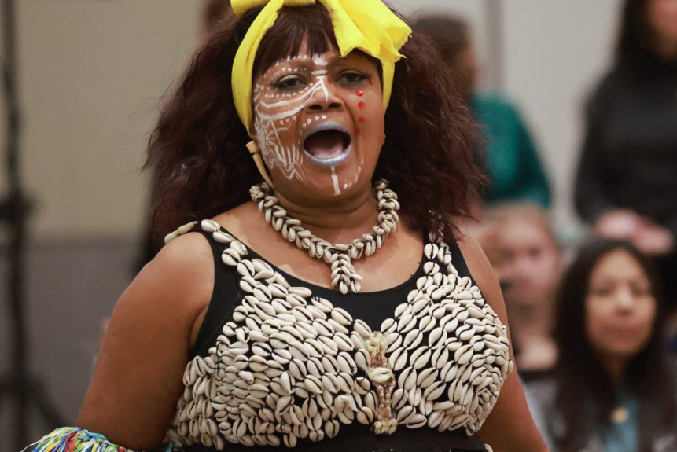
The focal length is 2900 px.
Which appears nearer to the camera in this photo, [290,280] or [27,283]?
[290,280]

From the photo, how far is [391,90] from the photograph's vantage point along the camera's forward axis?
4228 millimetres

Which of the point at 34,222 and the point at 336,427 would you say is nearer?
the point at 336,427

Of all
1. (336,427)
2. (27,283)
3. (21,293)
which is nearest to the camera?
(336,427)

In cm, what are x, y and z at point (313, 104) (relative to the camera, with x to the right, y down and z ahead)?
(-3, -17, 395)

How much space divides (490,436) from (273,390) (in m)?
0.65

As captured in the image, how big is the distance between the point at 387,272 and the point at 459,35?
3.89 m

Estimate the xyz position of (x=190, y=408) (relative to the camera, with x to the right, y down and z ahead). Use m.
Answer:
(-0.20, 0.24, 3.89)

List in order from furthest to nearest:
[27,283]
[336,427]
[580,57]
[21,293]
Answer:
1. [580,57]
2. [27,283]
3. [21,293]
4. [336,427]

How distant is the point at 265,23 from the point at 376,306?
434 mm

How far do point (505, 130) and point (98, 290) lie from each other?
2.66m

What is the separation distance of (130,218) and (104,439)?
7.16 metres

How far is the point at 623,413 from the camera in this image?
267 inches

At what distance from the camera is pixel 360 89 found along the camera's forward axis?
159 inches

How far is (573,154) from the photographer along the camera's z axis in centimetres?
1232

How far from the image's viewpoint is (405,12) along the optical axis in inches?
178

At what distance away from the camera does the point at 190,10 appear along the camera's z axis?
11.1 m

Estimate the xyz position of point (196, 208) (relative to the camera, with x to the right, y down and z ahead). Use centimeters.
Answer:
(-21, -3, 419)

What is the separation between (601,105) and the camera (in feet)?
29.3

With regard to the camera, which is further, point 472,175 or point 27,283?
point 27,283

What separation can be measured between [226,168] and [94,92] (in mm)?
6615

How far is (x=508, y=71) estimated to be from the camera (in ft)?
40.3

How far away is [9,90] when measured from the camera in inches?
355
